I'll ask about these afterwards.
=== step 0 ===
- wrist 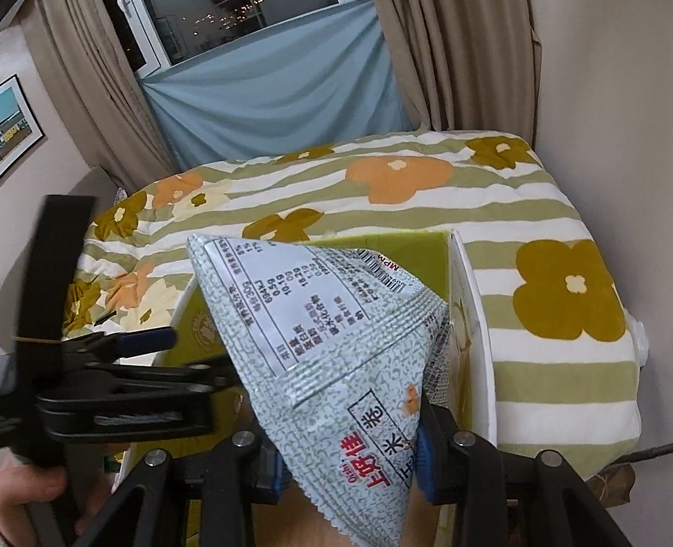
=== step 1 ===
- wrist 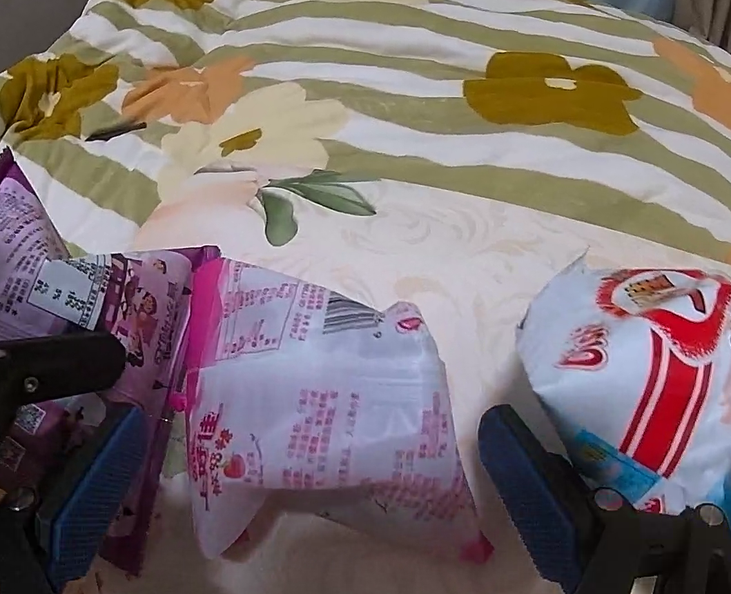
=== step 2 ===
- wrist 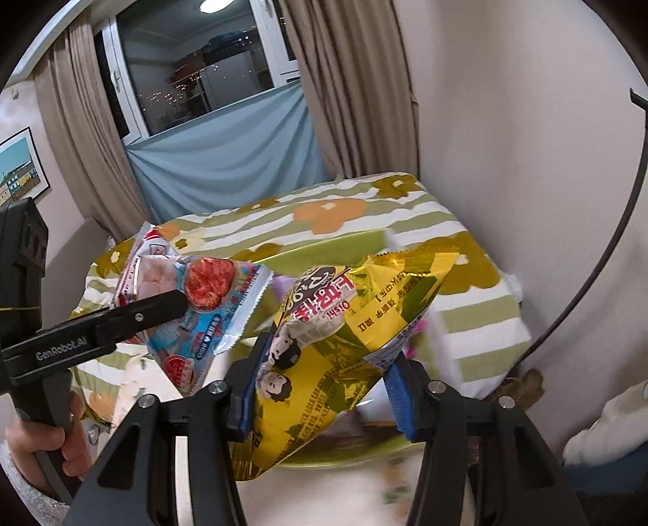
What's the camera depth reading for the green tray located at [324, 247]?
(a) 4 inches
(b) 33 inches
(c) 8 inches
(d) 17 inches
(d) 17 inches
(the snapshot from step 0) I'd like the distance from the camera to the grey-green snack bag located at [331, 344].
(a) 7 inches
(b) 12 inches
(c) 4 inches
(c) 4 inches
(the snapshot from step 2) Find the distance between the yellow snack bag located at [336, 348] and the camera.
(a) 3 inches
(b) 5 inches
(a) 3 inches
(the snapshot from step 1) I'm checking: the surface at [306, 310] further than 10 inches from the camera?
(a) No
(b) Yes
(a) No
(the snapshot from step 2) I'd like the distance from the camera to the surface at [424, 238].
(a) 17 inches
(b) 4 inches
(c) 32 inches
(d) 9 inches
(c) 32 inches
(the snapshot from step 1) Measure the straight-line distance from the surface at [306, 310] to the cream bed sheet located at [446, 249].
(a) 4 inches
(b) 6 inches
(a) 4 inches
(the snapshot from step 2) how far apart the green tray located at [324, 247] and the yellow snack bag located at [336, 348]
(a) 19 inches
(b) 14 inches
(b) 14 inches
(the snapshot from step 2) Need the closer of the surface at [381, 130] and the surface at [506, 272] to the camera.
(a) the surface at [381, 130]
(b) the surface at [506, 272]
(b) the surface at [506, 272]
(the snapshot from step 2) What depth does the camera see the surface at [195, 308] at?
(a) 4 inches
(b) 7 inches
(b) 7 inches
